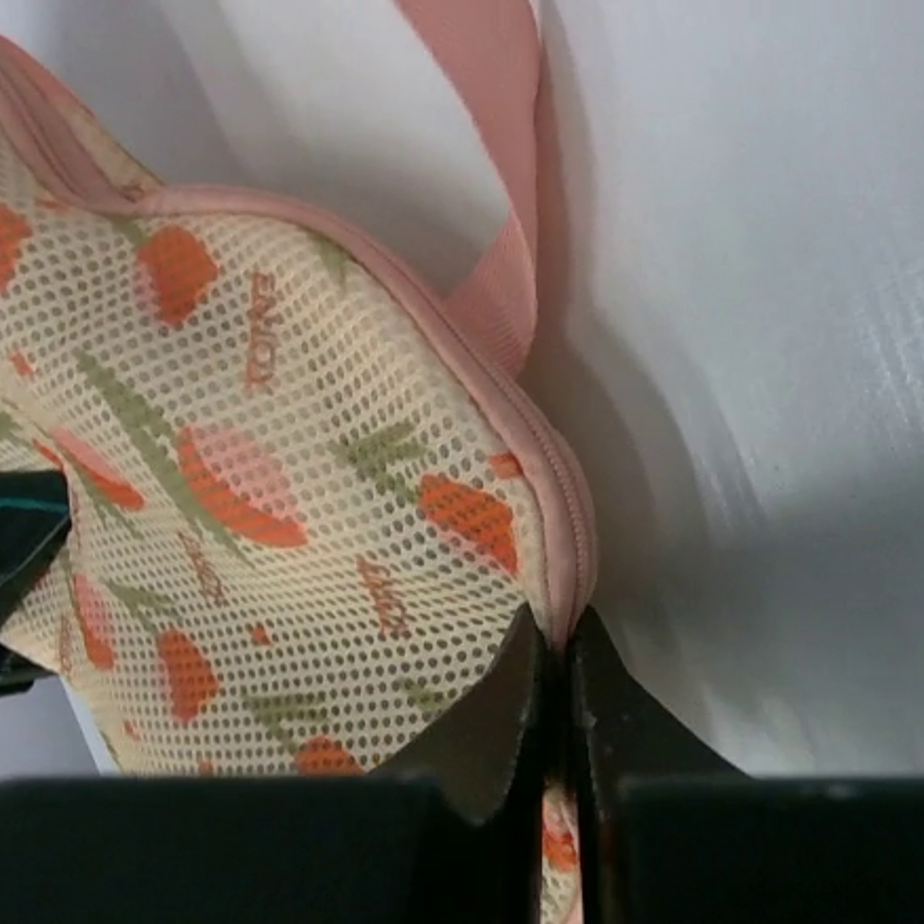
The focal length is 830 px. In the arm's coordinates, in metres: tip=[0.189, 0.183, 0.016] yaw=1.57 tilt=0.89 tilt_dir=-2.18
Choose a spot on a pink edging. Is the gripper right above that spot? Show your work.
Pink edging: at (557, 496)
Where the gripper would land: (596, 605)
Error right in the picture ≈ 0.006 m (as if seen from straight overhead; perspective puts the point's pixel left of the landing spot)
Error up in the picture ≈ 0.028 m
Picture right, in the arm's axes = (cos(yaw), sin(yaw)) = (cos(1.57), sin(1.57)) = (0.001, 1.000)
Picture up, in the arm's axes = (-sin(yaw), cos(yaw)) = (-1.000, 0.001)
Move = error right · picture right + error up · picture up = 0.006 · (0.001, 1.000) + 0.028 · (-1.000, 0.001) = (-0.028, 0.006) m
New position = tip + move = (0.189, 0.183) + (-0.028, 0.006) = (0.161, 0.189) m
Length of the move = √((-0.028)² + 0.006²) = 0.029 m
Lined up (within 0.02 m)? 0.029 ≥ 0.02, so no
